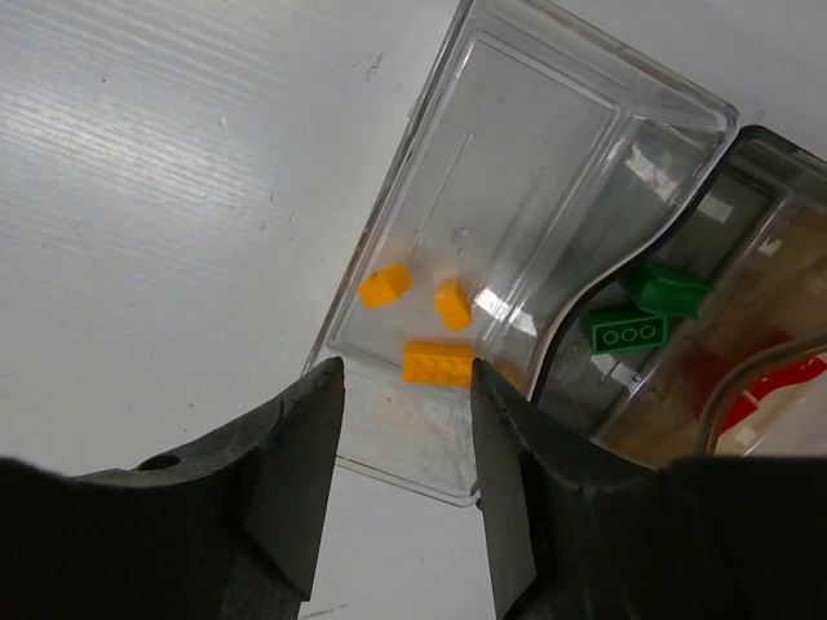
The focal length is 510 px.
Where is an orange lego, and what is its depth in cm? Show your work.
Location: (385, 284)
Opposite edges: (361, 297), (410, 276)
Size in the image = √((410 - 361)² + (297 - 276)²) = 53 px
Actual size ≈ 2.3 cm
Distance = focal length · actual size / size in the image = 510 · 2.3 / 53 = 22.1 cm
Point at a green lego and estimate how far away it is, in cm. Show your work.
Location: (627, 328)
Opposite edges: (590, 333), (666, 323)
Size in the image = √((666 - 590)² + (333 - 323)²) = 77 px
Actual size ≈ 3.3 cm
Distance = focal length · actual size / size in the image = 510 · 3.3 / 77 = 21.9 cm
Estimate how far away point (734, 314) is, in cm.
23.1
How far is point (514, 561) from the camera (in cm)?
8.0
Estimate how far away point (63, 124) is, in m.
0.191
